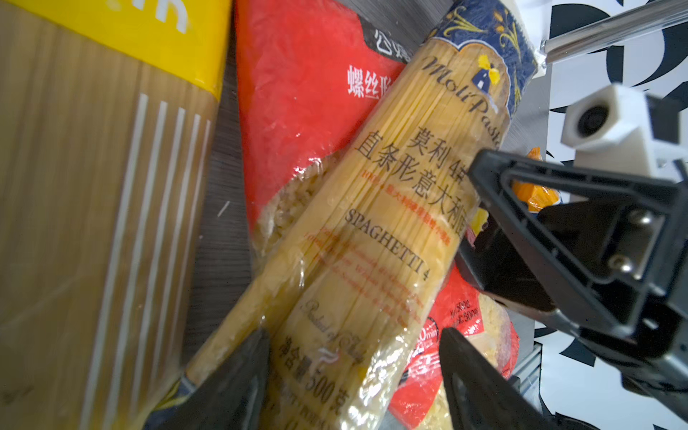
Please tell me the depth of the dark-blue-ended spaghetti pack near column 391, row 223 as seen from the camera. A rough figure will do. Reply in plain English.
The distance between the lens and the dark-blue-ended spaghetti pack near column 391, row 223 is 10 centimeters.

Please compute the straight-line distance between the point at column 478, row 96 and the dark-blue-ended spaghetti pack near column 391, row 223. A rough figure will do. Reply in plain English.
From the point at column 478, row 96 to the dark-blue-ended spaghetti pack near column 391, row 223 it is 8 centimeters.

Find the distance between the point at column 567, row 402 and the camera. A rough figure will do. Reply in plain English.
The z-distance from the camera to the point at column 567, row 402 is 56 centimeters.

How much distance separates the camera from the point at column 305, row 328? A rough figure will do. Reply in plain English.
The distance from the camera to the point at column 305, row 328 is 9 centimeters.

